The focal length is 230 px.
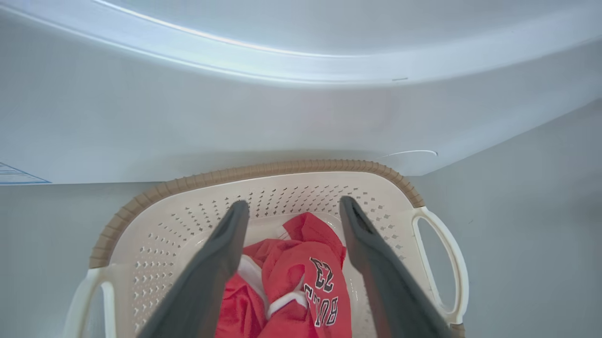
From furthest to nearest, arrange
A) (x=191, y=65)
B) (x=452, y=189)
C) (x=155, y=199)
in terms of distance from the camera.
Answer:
(x=452, y=189)
(x=155, y=199)
(x=191, y=65)

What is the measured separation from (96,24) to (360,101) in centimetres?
14.3

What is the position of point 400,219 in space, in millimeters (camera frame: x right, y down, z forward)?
(109, 60, 247)

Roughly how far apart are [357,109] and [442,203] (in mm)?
340

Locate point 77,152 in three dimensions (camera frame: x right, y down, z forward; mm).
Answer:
(-171, -9, 169)

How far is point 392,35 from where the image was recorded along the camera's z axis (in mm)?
126

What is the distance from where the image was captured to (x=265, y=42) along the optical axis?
117 millimetres

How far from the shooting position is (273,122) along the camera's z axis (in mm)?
170

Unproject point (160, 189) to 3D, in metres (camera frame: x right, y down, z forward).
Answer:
(-0.104, 0.019, 0.168)

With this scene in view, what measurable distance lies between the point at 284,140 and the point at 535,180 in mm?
645

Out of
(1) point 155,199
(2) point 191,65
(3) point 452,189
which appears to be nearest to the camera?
(2) point 191,65

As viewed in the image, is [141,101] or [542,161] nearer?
[141,101]

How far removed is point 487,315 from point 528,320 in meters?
0.106

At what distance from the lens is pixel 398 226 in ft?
0.819

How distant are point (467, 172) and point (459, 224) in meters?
0.116

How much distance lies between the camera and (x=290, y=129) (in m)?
0.184

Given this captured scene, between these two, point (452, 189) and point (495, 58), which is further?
point (452, 189)

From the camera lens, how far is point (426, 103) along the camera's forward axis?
17.2 centimetres

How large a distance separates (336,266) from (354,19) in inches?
7.93

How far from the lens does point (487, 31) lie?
0.127 meters

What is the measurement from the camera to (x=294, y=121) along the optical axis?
0.173 metres

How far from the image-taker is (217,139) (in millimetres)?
183

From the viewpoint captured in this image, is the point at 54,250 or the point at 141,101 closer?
the point at 141,101
